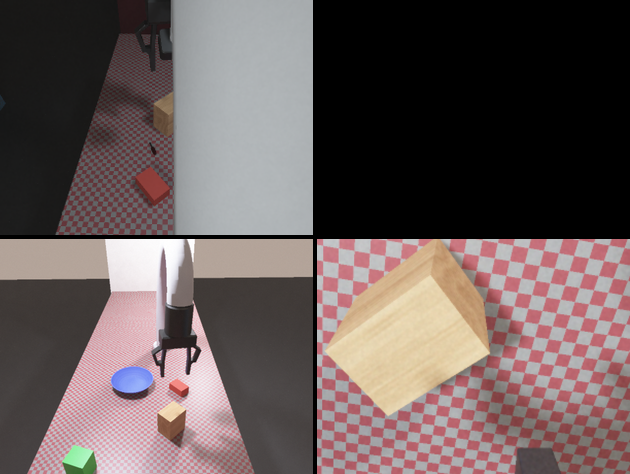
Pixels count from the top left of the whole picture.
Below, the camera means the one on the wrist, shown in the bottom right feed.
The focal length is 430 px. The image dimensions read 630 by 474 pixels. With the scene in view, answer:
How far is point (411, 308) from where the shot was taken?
0.721 feet

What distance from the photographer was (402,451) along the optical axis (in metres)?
0.37

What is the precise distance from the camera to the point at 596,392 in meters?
0.34

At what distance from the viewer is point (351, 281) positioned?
297 mm

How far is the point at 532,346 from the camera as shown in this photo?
324 mm

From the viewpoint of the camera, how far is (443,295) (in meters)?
0.22

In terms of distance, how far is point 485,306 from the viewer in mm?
308

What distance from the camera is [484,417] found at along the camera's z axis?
1.161 ft

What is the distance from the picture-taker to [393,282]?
256 mm
